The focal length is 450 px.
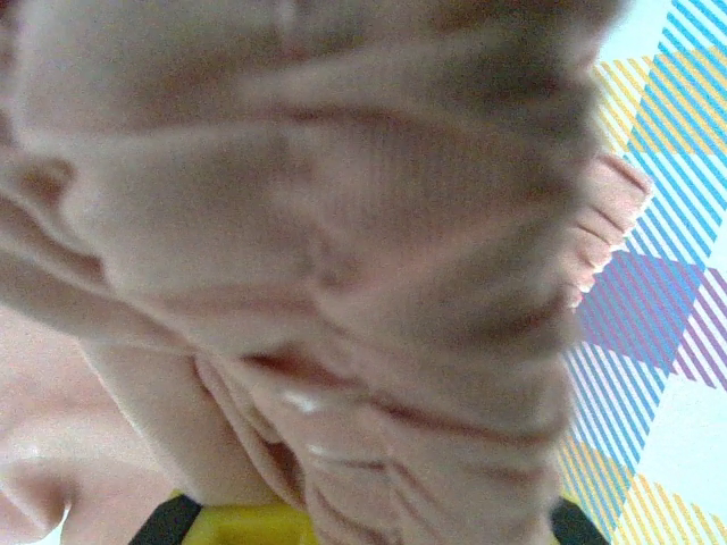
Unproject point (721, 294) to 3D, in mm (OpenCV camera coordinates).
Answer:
(275, 16, 334)

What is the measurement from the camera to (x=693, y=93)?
0.366 metres

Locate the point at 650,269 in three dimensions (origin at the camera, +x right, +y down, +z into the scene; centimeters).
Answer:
(24.7, -0.4, 37.4)

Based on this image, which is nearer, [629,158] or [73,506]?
[73,506]

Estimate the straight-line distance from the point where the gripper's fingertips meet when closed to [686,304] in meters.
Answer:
0.365

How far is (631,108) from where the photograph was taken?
402 millimetres

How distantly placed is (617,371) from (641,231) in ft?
0.406

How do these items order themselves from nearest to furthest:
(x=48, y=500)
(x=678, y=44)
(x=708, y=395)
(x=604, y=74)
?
(x=48, y=500) < (x=708, y=395) < (x=678, y=44) < (x=604, y=74)

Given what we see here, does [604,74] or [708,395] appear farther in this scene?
[604,74]

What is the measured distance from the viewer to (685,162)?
36.4 cm

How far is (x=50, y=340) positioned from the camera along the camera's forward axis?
0.240 meters

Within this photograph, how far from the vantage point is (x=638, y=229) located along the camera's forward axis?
1.260 ft

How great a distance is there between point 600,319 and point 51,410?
0.420 meters

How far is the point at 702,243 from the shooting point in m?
0.348

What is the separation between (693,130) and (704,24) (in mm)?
88

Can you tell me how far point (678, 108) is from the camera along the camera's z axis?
0.373 m

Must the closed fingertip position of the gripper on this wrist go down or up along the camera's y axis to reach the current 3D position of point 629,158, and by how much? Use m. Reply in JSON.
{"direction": "up", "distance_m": 0.139}

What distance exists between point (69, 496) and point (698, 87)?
21.30 inches

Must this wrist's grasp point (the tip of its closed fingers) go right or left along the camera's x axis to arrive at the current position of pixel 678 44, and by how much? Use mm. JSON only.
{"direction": "right", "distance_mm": 273}

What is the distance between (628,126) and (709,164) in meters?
0.077

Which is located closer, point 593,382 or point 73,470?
point 73,470

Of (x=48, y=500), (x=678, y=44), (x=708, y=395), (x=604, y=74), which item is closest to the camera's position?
(x=48, y=500)

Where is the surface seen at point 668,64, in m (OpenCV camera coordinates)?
(0.269, -0.182, 0.383)

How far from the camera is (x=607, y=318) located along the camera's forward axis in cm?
39.6

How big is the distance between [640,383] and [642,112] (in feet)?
0.777

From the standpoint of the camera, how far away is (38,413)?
0.801 ft

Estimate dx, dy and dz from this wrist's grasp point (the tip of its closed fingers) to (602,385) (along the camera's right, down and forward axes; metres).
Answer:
(0.214, 0.063, 0.298)
